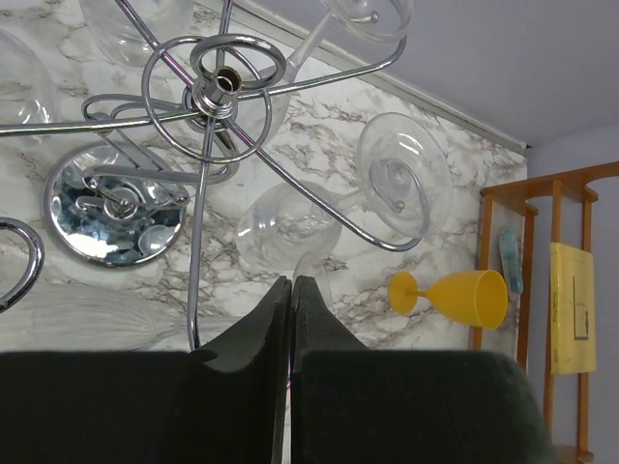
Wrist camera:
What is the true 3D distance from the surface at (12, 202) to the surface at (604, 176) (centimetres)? 83.8
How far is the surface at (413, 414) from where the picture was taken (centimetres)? 3.0
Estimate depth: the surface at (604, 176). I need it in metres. 0.635
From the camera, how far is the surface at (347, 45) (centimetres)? 62.8
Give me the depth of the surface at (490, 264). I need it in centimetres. 80.6
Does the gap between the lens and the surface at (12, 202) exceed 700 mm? No.
